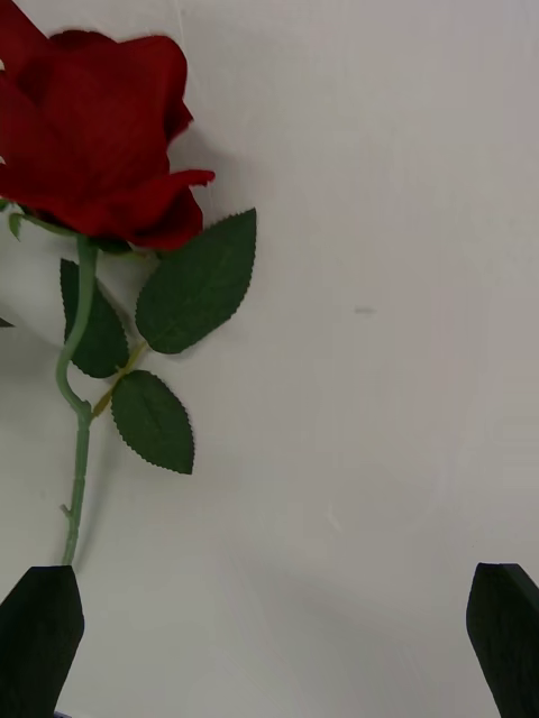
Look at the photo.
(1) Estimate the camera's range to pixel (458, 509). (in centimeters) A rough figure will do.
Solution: 21 cm
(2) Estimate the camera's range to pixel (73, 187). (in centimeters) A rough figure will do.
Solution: 13 cm
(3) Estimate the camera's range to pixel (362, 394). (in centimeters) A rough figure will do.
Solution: 20 cm
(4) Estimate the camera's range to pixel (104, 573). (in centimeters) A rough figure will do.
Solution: 24 cm
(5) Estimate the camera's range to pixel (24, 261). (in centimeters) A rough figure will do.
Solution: 21 cm
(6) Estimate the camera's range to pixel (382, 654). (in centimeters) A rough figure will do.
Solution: 23 cm
